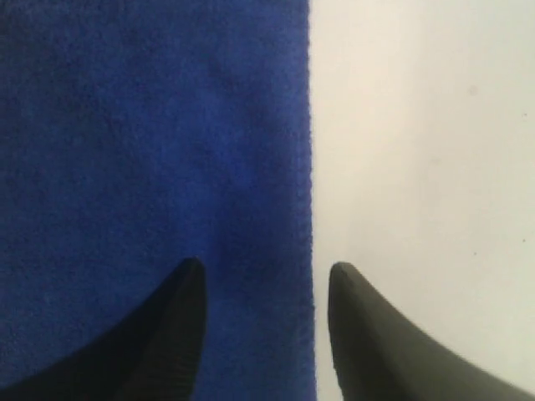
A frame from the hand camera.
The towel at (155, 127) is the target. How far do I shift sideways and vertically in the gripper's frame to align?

32 millimeters left; 45 millimeters up

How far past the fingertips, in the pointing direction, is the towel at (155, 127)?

About 19 millimeters

